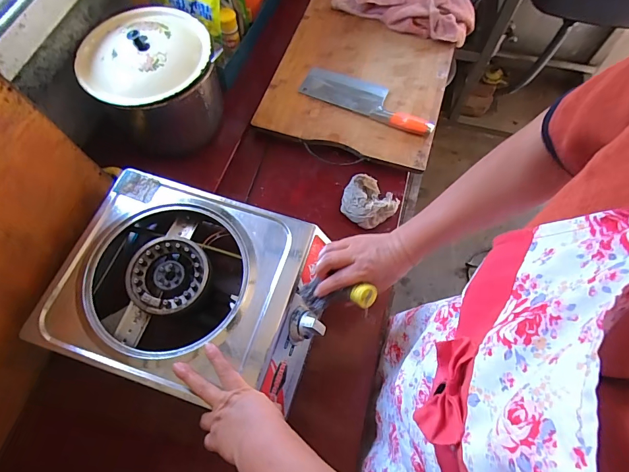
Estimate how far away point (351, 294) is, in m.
0.490
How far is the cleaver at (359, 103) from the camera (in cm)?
77.1
